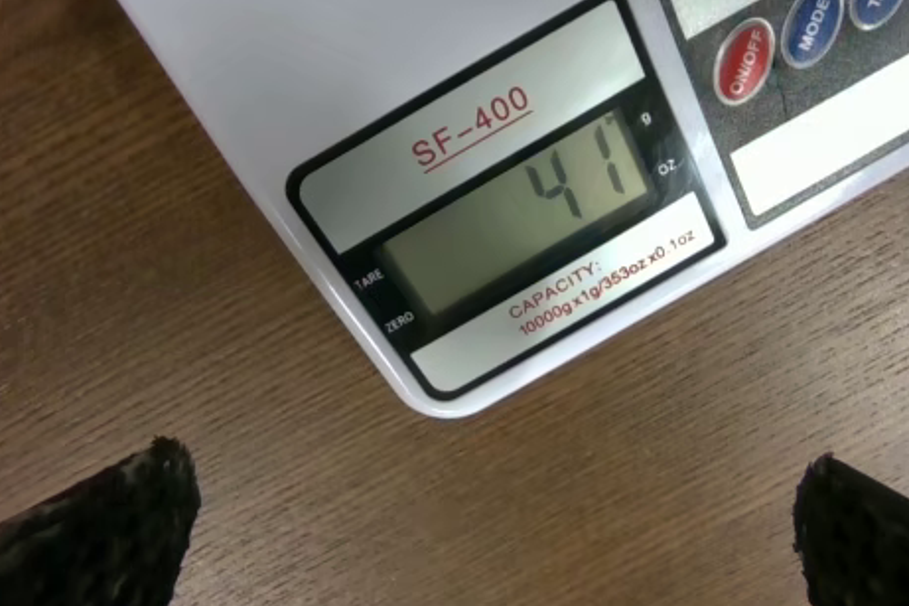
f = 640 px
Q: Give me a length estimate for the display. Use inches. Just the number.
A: 2
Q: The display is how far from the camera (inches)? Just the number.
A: 5
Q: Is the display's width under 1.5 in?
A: Yes
